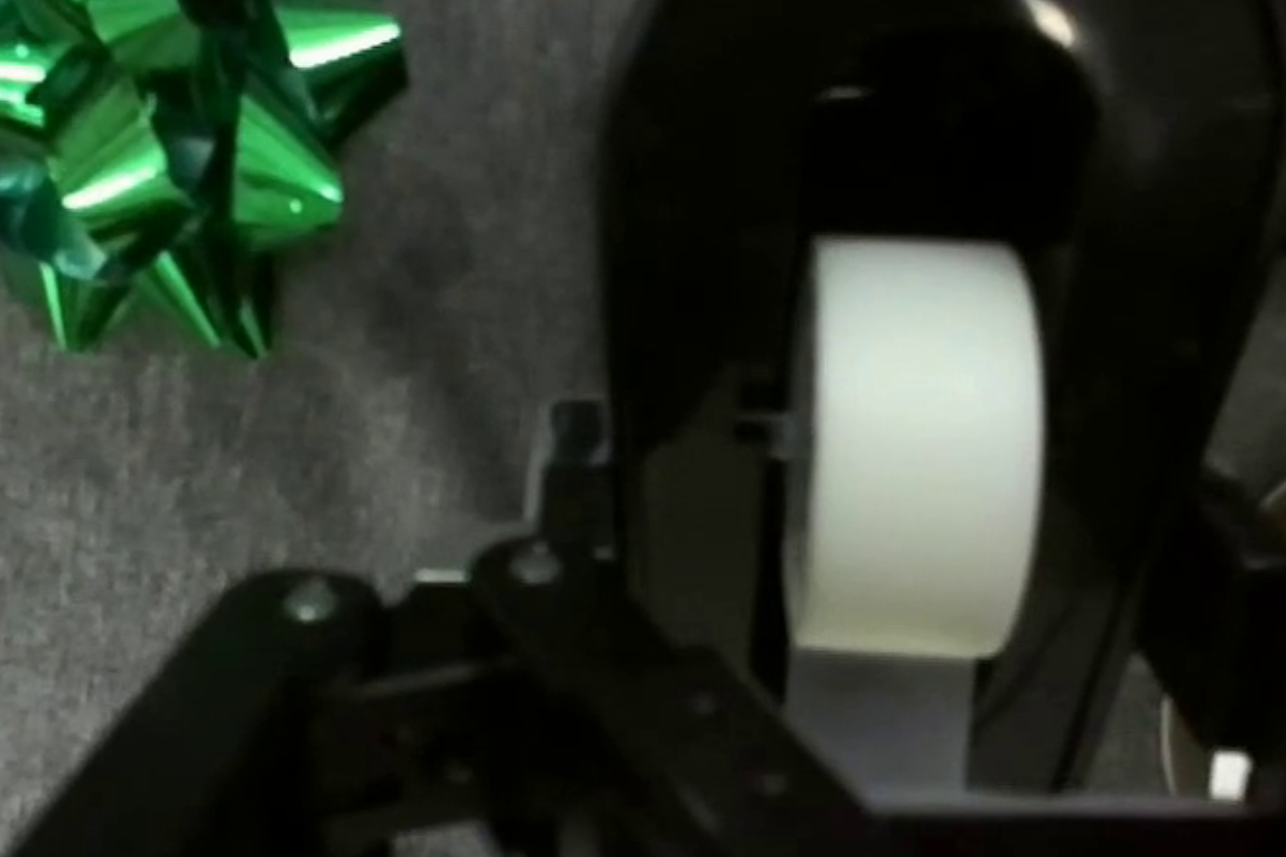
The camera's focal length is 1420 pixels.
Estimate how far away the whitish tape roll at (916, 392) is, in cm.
13.7
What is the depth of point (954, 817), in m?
0.096
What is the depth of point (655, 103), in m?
0.126
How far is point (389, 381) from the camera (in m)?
0.197
